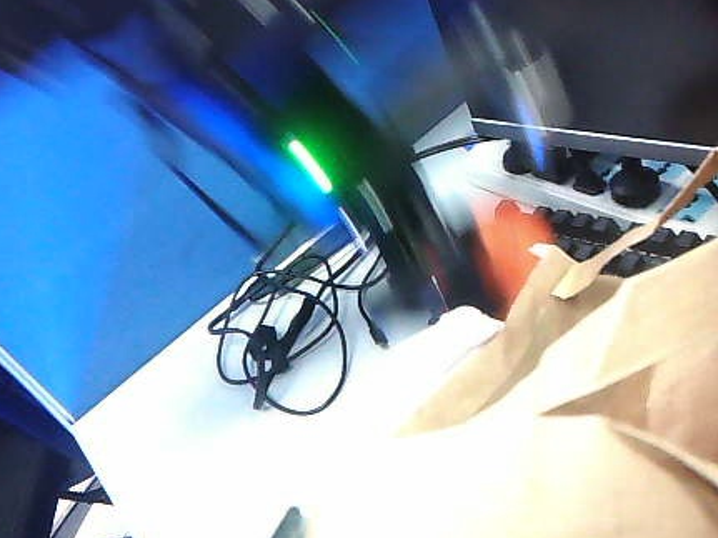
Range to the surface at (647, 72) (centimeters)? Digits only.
44.6
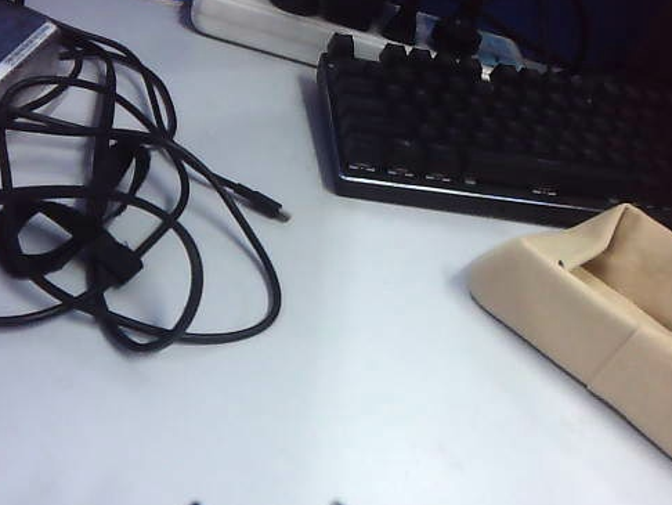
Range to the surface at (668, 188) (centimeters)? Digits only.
40.8
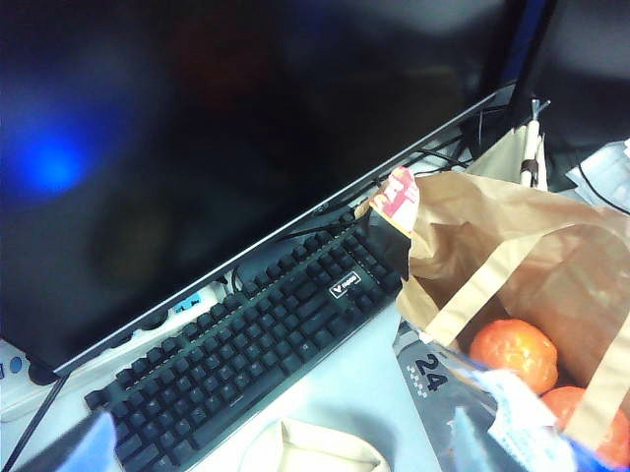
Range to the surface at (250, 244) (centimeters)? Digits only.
47.7
